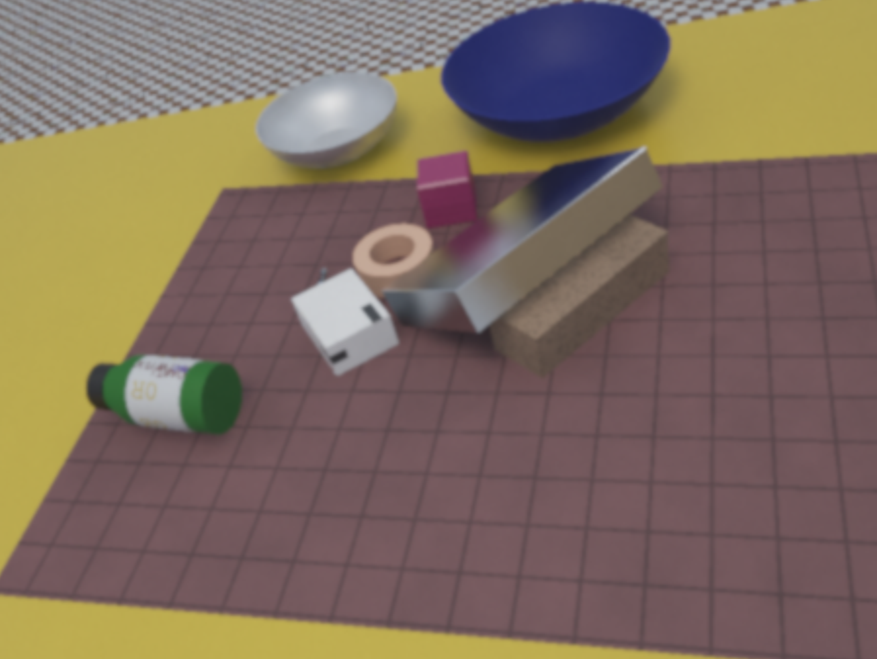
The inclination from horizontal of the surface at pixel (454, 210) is 90°.
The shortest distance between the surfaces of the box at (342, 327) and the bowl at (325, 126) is 5.4 in.
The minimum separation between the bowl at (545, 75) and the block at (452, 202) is 1.2 in.
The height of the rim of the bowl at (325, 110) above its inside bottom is 1.3 in.
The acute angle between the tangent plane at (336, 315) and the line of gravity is 90°.
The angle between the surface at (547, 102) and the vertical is 90°.
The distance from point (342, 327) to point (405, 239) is 3.9 in.
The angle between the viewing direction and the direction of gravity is 48°.
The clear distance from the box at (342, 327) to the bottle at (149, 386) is 2.1 in.
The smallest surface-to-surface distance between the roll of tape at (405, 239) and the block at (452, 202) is 0.7 in.
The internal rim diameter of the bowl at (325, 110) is 4.5 in.
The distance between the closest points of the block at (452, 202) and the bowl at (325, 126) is 2.5 in.
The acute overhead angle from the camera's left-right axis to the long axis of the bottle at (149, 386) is 17°.
